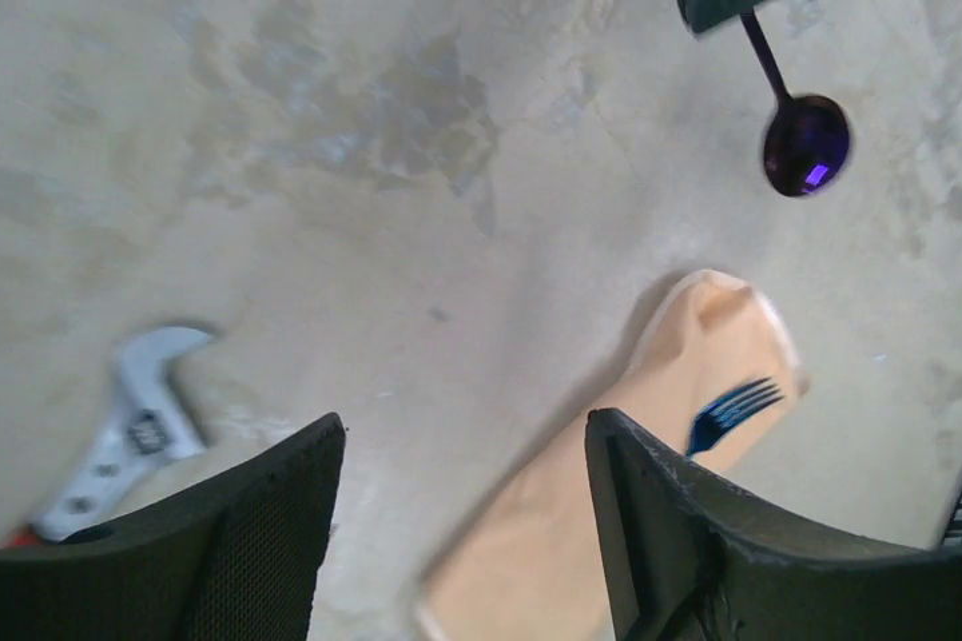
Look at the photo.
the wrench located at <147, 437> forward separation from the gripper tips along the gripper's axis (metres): 0.068
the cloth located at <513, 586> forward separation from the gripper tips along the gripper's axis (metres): 0.023
